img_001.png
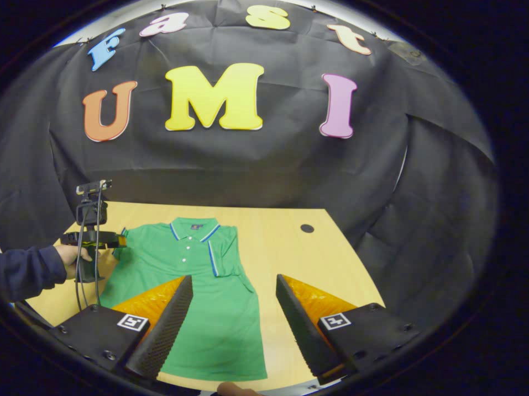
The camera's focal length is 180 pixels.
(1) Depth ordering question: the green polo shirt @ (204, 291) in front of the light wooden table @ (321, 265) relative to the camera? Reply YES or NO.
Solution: YES
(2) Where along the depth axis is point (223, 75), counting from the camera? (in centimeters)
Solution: Approx. 47.2 centimetres
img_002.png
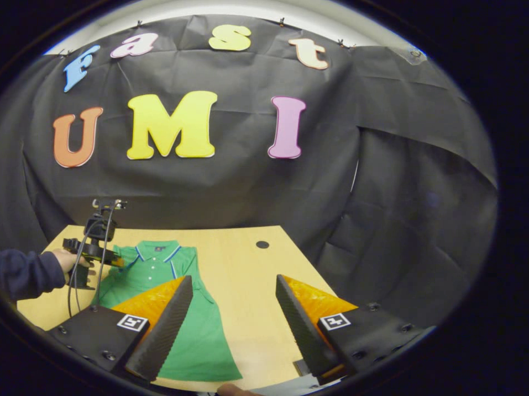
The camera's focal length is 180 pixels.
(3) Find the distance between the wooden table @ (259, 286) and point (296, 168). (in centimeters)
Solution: Approx. 56.7 centimetres
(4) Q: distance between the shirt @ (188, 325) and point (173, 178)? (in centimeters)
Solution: Approx. 57.5 centimetres
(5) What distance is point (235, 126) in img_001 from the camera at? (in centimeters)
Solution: Approx. 57.0 centimetres
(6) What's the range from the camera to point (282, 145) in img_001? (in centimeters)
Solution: Approx. 62.5 centimetres
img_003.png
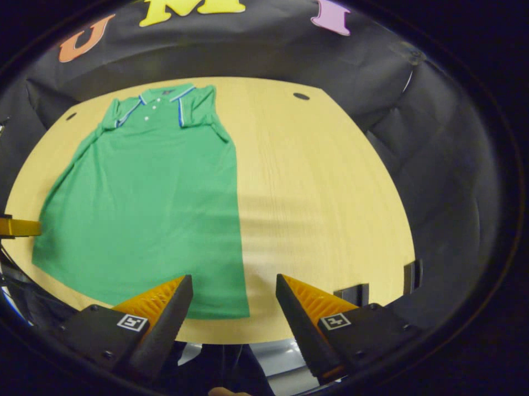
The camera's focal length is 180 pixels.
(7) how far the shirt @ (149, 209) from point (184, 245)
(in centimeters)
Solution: Approx. 7.5 centimetres
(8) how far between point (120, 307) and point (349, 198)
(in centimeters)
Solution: Approx. 32.4 centimetres
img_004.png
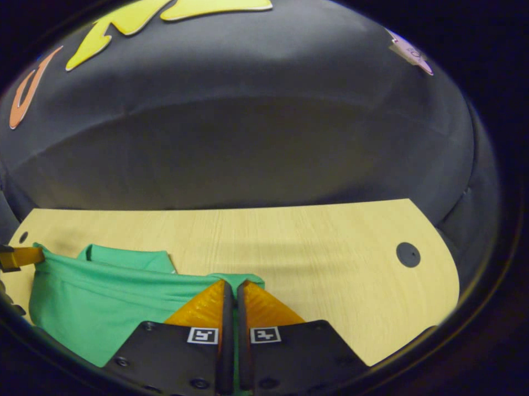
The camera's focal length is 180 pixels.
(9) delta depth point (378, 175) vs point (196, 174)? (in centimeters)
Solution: Approx. 4.9 centimetres
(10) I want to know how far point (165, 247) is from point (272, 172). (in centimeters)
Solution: Approx. 18.9 centimetres
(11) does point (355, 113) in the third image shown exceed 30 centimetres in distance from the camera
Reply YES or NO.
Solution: YES
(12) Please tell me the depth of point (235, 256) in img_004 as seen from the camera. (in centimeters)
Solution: Approx. 20.0 centimetres
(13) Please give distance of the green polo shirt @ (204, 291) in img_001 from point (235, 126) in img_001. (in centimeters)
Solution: Approx. 58.3 centimetres
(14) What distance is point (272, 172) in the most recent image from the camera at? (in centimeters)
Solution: Approx. 24.9 centimetres
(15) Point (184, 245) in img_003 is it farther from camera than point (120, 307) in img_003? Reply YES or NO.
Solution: YES
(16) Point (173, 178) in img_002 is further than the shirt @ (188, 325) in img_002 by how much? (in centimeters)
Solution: Approx. 33.4 centimetres
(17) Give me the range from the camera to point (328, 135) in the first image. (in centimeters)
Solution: Approx. 62.1 centimetres
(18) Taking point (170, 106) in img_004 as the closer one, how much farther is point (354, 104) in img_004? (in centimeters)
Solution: Approx. 2.8 centimetres
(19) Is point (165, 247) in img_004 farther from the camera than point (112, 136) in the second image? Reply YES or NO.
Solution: NO
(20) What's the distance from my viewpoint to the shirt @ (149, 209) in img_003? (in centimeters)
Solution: Approx. 19.4 centimetres
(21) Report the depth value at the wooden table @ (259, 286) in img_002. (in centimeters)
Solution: Approx. 46.6 centimetres
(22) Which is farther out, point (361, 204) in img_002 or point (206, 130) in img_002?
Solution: Point (361, 204) in img_002
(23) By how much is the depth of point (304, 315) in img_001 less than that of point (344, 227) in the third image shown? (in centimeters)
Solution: 16.7 centimetres
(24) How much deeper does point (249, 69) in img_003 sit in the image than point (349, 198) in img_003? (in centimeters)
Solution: Approx. 19.8 centimetres
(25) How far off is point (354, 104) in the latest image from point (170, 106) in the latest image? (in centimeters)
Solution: Approx. 23.6 centimetres
